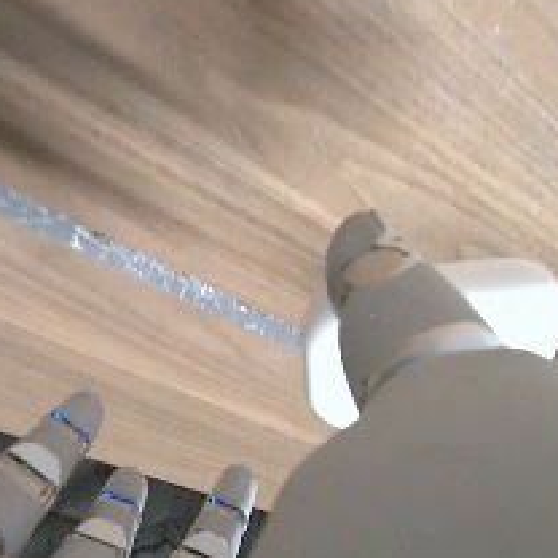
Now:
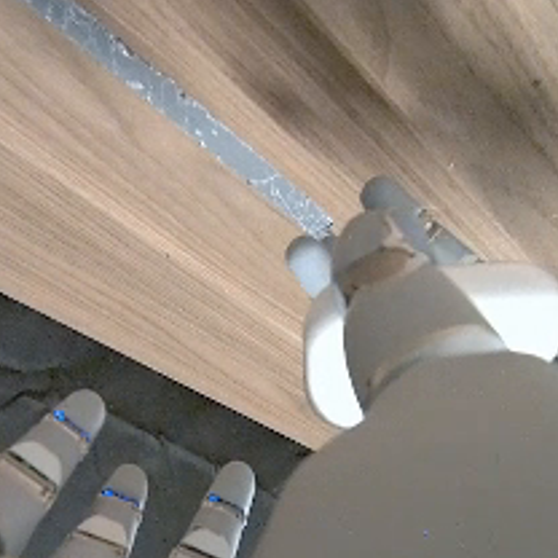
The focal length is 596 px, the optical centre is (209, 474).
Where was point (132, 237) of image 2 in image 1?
[239, 417]
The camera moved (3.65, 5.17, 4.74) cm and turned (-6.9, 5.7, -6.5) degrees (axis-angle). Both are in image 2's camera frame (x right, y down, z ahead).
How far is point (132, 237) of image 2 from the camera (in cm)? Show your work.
Match in image 1: (239, 417)
Lens distortion: small, but non-square pixels can throw off triangulation
Depth by eye ≈ 39.5 cm
